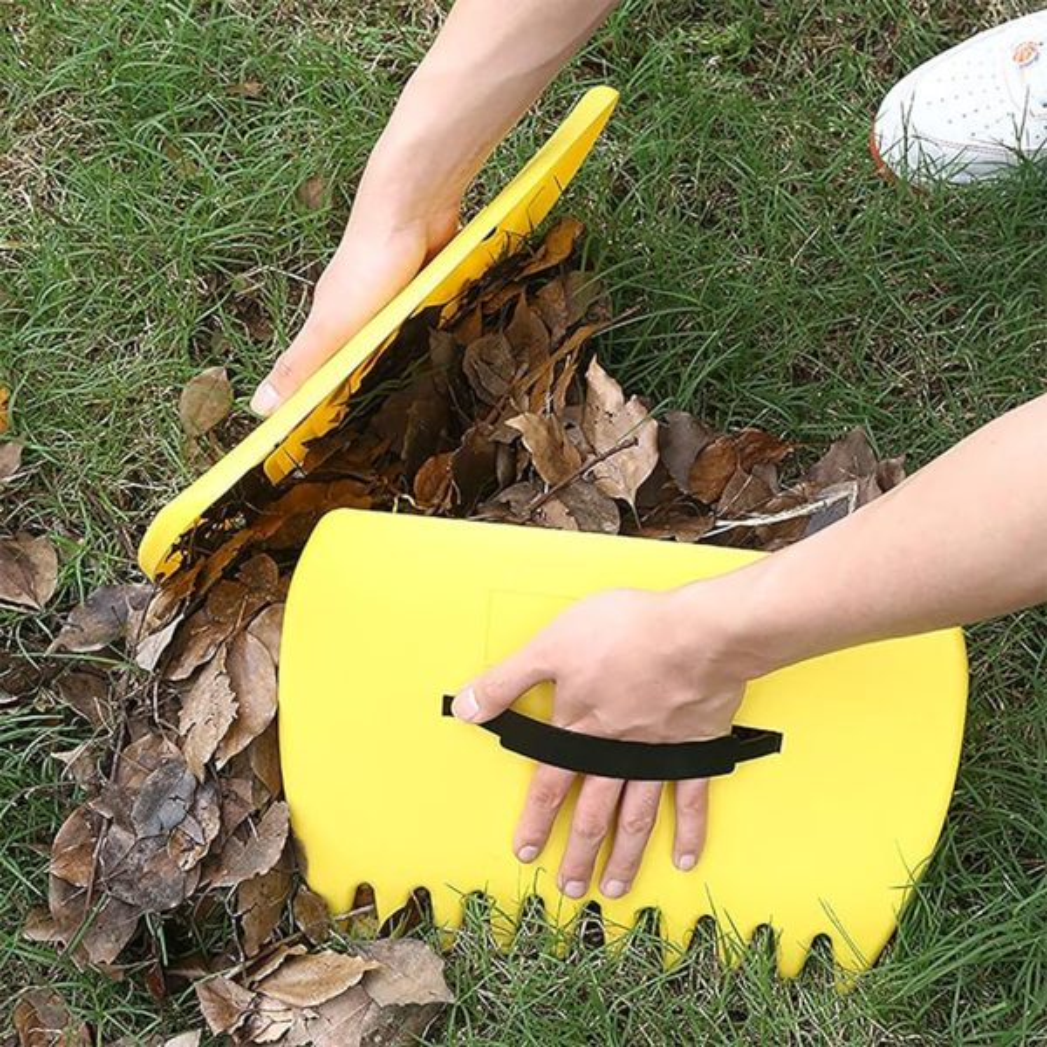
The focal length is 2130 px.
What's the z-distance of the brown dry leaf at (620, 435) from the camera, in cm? 129.1
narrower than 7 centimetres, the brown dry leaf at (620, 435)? Yes.
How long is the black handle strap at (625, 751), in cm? 17.9
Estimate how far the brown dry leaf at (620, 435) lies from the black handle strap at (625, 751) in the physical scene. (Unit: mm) 245
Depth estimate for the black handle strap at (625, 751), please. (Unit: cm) 111.8
